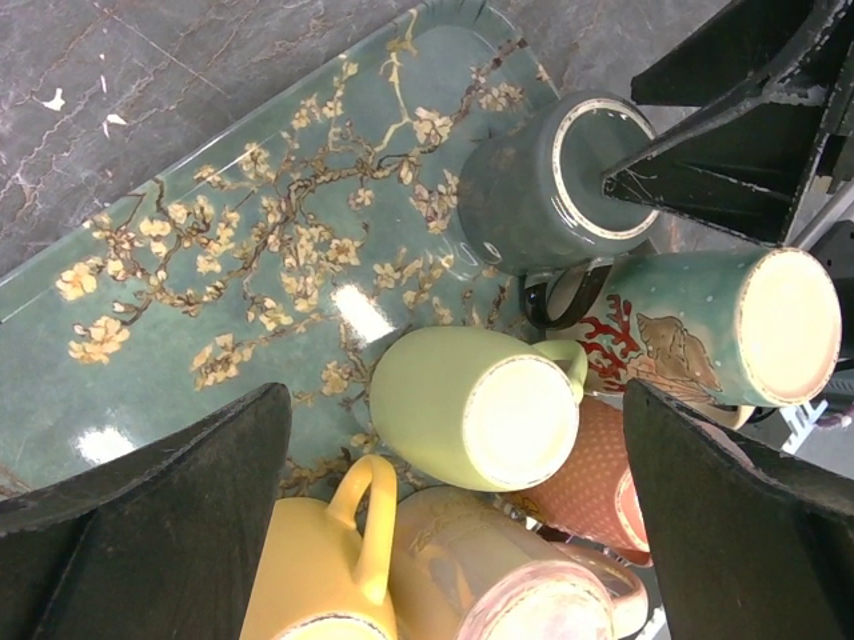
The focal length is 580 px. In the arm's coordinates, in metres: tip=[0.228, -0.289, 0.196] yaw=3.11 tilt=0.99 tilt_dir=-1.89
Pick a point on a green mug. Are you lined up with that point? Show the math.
Green mug: pixel (474, 394)
Spot straight below the gripper: (326, 370)
Gap right in the image ≈ 0.041 m
Gap up in the image ≈ -0.008 m
Image right, in the arm's axes = (cos(yaw), sin(yaw)) = (cos(3.11), sin(3.11)) = (-1.000, 0.032)
Image up, in the arm's axes = (-sin(yaw), cos(yaw)) = (-0.032, -1.000)
Move = gap right × image right + gap up × image up = 0.041 × (-1.000, 0.032) + (-0.008) × (-0.032, -1.000) = (-0.041, 0.009) m
Target = tip + move = (0.228, -0.289) + (-0.041, 0.009) = (0.187, -0.280) m
Length of the move = √((-0.041)² + 0.009²) = 0.042 m
Lined up (within 0.02 m)? 0.042 ≥ 0.02, so no
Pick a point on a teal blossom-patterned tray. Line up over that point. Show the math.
Teal blossom-patterned tray: pixel (250, 276)
Spot straight below the gripper: (326, 370)
Gap right in the image ≈ -0.040 m
Gap up in the image ≈ 0.049 m
Image right, in the arm's axes = (cos(yaw), sin(yaw)) = (cos(3.11), sin(3.11)) = (-1.000, 0.032)
Image up, in the arm's axes = (-sin(yaw), cos(yaw)) = (-0.032, -1.000)
Move = gap right × image right + gap up × image up = -0.040 × (-1.000, 0.032) + 0.049 × (-0.032, -1.000) = (0.038, -0.050) m
Target = tip + move = (0.228, -0.289) + (0.038, -0.050) = (0.266, -0.339) m
Length of the move = √(0.038² + (-0.050)²) = 0.063 m
Lined up before the move (within 0.02 m)? 0.063 ≥ 0.02, so no
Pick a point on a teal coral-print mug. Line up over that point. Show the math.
Teal coral-print mug: pixel (713, 323)
Spot straight below the gripper: (326, 370)
Gap right in the image ≈ 0.149 m
Gap up in the image ≈ 0.022 m
Image right, in the arm's axes = (cos(yaw), sin(yaw)) = (cos(3.11), sin(3.11)) = (-1.000, 0.032)
Image up, in the arm's axes = (-sin(yaw), cos(yaw)) = (-0.032, -1.000)
Move = gap right × image right + gap up × image up = 0.149 × (-1.000, 0.032) + 0.022 × (-0.032, -1.000) = (-0.150, -0.017) m
Target = tip + move = (0.228, -0.289) + (-0.150, -0.017) = (0.078, -0.306) m
Length of the move = √((-0.150)² + (-0.017)²) = 0.151 m
Lined up before the move (within 0.02 m)? 0.151 ≥ 0.02, so no
